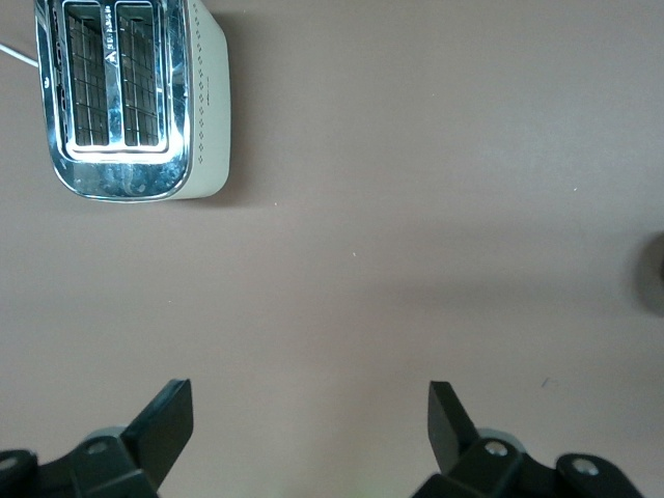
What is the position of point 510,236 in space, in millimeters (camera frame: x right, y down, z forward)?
(266, -26, 607)

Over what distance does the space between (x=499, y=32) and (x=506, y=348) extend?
18.46 inches

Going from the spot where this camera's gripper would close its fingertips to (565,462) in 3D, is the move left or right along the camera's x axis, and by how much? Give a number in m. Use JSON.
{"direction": "right", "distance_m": 0.067}

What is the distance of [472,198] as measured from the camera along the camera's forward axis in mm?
598

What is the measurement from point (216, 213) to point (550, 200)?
501mm

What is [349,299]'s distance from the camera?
2.040 ft

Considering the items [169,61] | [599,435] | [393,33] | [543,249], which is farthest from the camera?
[599,435]

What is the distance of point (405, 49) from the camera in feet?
1.86

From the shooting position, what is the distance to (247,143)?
0.59 metres

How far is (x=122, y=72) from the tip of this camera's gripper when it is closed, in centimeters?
42.0

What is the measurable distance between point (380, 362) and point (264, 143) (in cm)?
38.0

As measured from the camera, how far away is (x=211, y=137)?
0.48 metres

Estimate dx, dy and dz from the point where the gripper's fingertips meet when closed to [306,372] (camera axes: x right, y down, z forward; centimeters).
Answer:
(-3.5, 12.8, 47.6)

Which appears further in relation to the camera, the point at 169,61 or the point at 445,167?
the point at 445,167

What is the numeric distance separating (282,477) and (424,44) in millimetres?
713

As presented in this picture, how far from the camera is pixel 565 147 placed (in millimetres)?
587

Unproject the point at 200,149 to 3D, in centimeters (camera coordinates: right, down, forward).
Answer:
(-15.0, -11.6, 44.7)

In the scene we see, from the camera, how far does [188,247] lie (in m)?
0.61

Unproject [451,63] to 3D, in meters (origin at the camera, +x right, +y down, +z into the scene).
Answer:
(0.166, -0.271, 0.570)

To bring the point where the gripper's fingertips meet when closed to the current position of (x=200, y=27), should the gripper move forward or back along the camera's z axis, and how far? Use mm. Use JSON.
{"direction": "forward", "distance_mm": 269}

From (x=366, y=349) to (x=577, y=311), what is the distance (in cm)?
33.4

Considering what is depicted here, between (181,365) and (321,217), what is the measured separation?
12.85 inches

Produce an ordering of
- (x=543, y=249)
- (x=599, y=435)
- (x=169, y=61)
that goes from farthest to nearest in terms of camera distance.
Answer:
(x=599, y=435) > (x=543, y=249) > (x=169, y=61)

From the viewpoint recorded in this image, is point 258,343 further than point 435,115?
Yes

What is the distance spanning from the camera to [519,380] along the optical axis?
64.1 cm

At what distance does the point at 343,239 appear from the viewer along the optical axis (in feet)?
2.00
